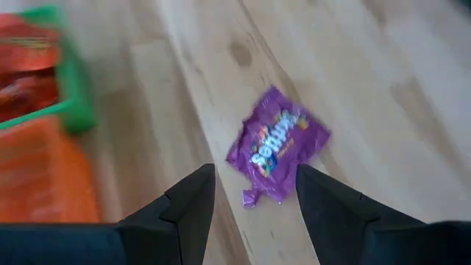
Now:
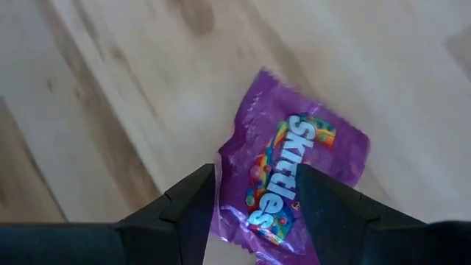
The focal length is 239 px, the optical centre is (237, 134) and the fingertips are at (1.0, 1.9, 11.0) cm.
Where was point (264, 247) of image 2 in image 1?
[258, 178]
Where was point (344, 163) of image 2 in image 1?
[311, 139]
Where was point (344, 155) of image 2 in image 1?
[312, 135]
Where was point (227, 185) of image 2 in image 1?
[244, 140]
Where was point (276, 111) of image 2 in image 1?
[277, 107]
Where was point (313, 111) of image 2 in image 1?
[297, 110]
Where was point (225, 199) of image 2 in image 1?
[241, 146]
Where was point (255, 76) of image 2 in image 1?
[268, 87]
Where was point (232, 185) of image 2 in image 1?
[246, 140]
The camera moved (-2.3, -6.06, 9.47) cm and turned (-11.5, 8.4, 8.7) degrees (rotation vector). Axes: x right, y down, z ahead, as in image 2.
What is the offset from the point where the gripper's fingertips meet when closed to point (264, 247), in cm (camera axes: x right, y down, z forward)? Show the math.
Match in image 1: (258, 178)
Lens distortion: small
With the camera's turn undone = (258, 178) rotated by (11.5, -8.4, -8.7) degrees = (226, 129)
Disparity in y = 129 - 247 = -118 px
Pixels from centre = 129 - 134 = -5 px
Depth = (focal length × move down - pixels from centre × move ahead) / disparity = (239 × (-6.06) - (-5) × 9.47) / (-118) = (-1448.34 - (-47.35)) / (-118) = -1400.99 / (-118) = 11.9 cm
Right of the camera = (x - centre x) × depth / focal length = (264 - 237) × 11.9 / 239 = 1.3 cm
Down from the camera = (y - centre y) × depth / focal length = (247 - 134) × 11.9 / 239 = 5.6 cm
Offset = (right, down, depth) - fingertips = (1.3, 5.6, 11.9) - (1.0, 1.9, 11.0) = (0.3, 3.7, 0.9) cm
Between the fingers? no
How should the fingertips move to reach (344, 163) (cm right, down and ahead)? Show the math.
Match in image 1: (311, 139)
Lens distortion: small
With the camera's turn undone = (311, 139) rotated by (11.5, -8.4, -8.7) degrees = (271, 83)
Disparity in y = 83 - 163 = -80 px
Pixels from centre = 83 - 134 = -51 px
Depth = (focal length × move down - pixels from centre × move ahead) / disparity = (239 × (-6.06) - (-51) × 9.47) / (-80) = (-1448.34 - (-482.97)) / (-80) = -965.37 / (-80) = 12.1 cm
Right of the camera = (x - centre x) × depth / focal length = (344 - 237) × 12.1 / 239 = 5.4 cm
Down from the camera = (y - centre y) × depth / focal length = (163 - 134) × 12.1 / 239 = 1.5 cm
Offset = (right, down, depth) - fingertips = (5.4, 1.5, 12.1) - (1.0, 1.9, 11.0) = (4.4, -0.4, 1.1) cm
Between the fingers? maybe
